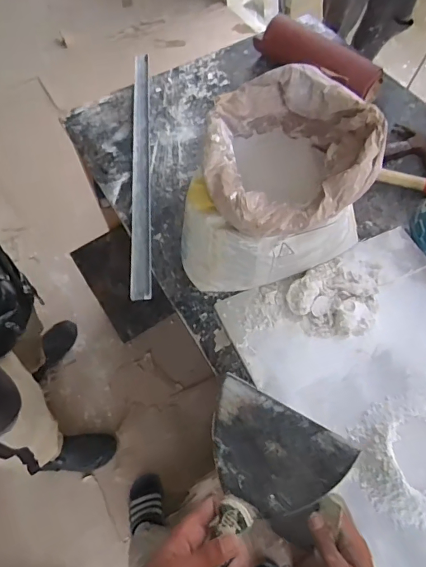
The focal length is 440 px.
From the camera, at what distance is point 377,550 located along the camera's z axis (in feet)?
2.018

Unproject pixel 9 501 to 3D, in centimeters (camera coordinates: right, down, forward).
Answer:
(-62.5, 67.1, 135.9)

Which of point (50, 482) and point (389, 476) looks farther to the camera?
point (50, 482)

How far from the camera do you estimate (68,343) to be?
162.8 cm

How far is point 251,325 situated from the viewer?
79.0cm

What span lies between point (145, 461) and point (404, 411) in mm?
960

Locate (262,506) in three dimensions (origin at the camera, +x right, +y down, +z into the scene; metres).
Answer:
(0.045, 0.204, 0.404)

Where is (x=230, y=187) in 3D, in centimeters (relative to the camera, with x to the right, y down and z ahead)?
(2.5, -14.3, 65.4)

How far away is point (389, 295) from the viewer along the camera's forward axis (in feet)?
2.605

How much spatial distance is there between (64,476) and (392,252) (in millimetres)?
1174

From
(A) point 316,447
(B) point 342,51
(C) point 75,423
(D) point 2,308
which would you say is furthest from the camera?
(C) point 75,423

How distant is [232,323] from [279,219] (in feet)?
0.794

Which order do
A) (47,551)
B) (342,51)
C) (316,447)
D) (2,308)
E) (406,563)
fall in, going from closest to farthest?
(316,447)
(406,563)
(2,308)
(342,51)
(47,551)

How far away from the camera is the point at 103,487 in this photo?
4.532 feet

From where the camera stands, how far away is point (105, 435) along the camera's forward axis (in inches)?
56.86

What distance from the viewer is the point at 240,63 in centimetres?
118.8

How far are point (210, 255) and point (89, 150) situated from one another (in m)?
0.490

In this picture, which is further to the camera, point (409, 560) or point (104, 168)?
point (104, 168)

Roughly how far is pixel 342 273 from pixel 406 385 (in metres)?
0.221

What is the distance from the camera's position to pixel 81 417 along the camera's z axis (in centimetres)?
151.8

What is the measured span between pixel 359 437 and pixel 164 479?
0.896 m

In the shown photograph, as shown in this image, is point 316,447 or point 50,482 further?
point 50,482

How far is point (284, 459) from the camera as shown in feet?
1.339
